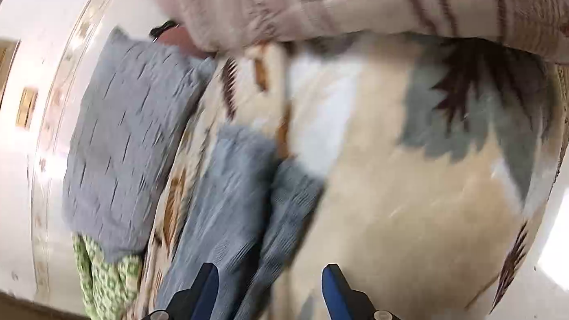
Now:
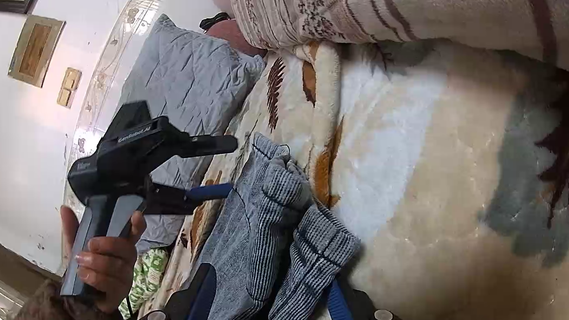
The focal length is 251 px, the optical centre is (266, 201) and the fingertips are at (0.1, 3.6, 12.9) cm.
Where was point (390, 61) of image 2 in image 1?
[324, 52]
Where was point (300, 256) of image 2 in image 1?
[279, 198]
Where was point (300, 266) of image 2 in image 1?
[281, 205]
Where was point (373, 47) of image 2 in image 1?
[311, 43]
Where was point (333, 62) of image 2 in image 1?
[280, 57]
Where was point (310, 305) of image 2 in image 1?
[294, 234]
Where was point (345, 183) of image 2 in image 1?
[300, 143]
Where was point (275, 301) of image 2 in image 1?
[264, 240]
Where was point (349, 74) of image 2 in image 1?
[294, 65]
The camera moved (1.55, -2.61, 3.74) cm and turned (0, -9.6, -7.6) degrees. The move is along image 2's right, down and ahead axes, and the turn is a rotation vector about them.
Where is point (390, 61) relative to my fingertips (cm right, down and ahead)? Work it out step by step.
In image 1: (324, 52)
Lens distortion: too large to triangulate
Depth by eye ≈ 11.9 cm
Right of the camera ≈ 7.4 cm
Down from the camera ≈ -8.4 cm
From the fingertips = (right, down, depth) - fingertips = (7.4, -8.4, 11.9) - (0.1, 3.6, 12.9) = (7.3, -12.0, -1.0) cm
Is that point where the fingertips would close? no
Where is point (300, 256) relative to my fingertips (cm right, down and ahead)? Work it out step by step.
In image 1: (279, 198)
Lens distortion: small
Corrected for the turn = (279, 198) rotated by (0, 9.6, 7.6) degrees = (322, 203)
Disparity in y = 203 - 256 = -53 px
Pixels from centre = 203 - 201 = 2 px
Depth = (focal length · move down - pixels from centre · move ahead) / disparity = (251 · (-2.61) - 2 · 3.74) / (-53) = (-655.11 - 7.48) / (-53) = -662.59 / (-53) = 12.5 cm
Right of the camera = (x - centre x) · depth / focal length = (300 - 266) · 12.5 / 251 = 1.7 cm
Down from the camera = (y - centre y) · depth / focal length = (256 - 201) · 12.5 / 251 = 2.7 cm
From the fingertips = (right, down, depth) - fingertips = (1.7, 2.7, 12.5) - (0.1, 3.6, 12.9) = (1.6, -0.9, -0.4) cm
Is that point where the fingertips would close? yes
